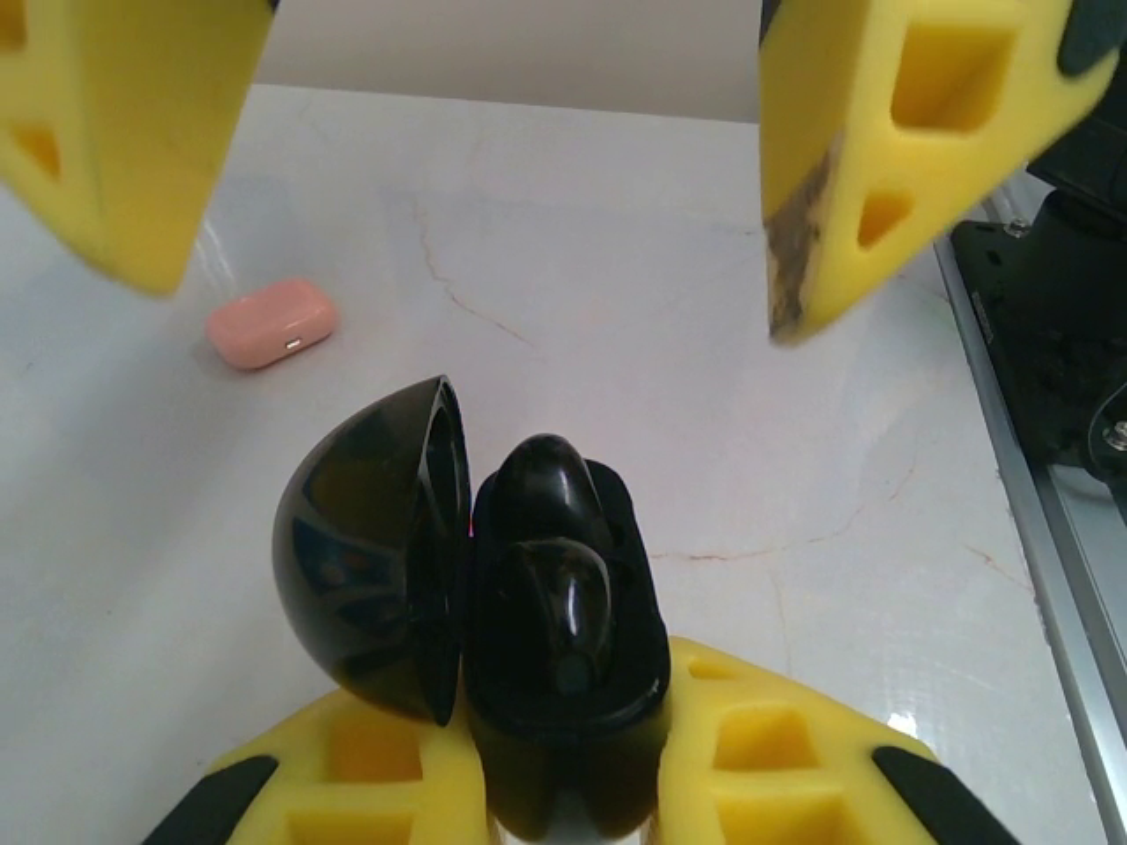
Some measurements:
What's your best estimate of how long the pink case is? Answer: 59 millimeters
